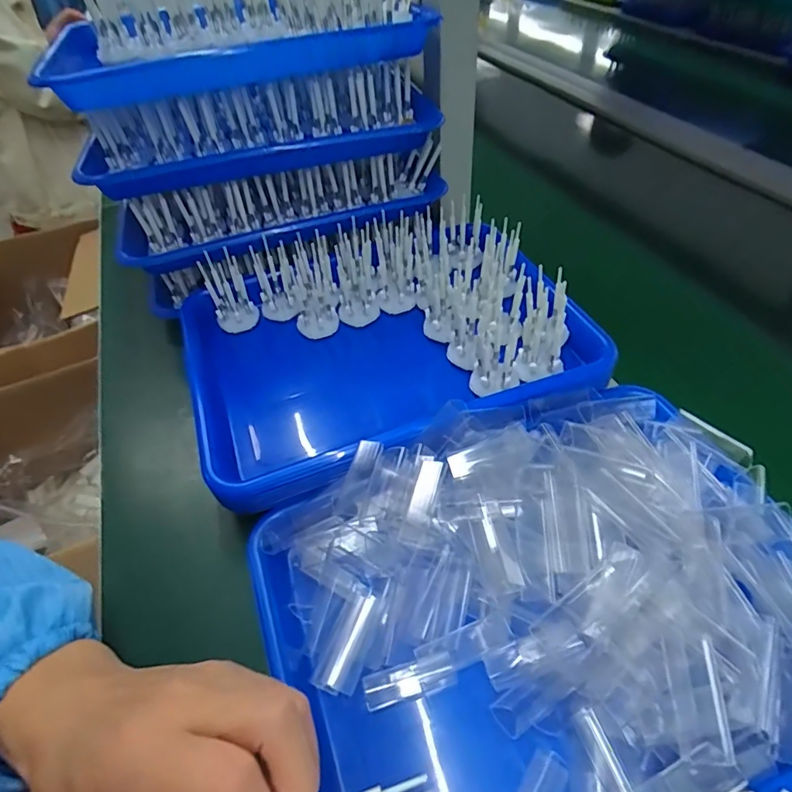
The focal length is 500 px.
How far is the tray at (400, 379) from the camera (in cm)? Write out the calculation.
Edge pixels: (182, 355), (615, 366)
True size ~ 38.7 cm
Size in the image = sqrt((615 - 182)**2 + (366 - 355)**2) = 433 px
Depth = focal length * true size / size in the image = 500 * 38.7 / 433 = 44.7 cm
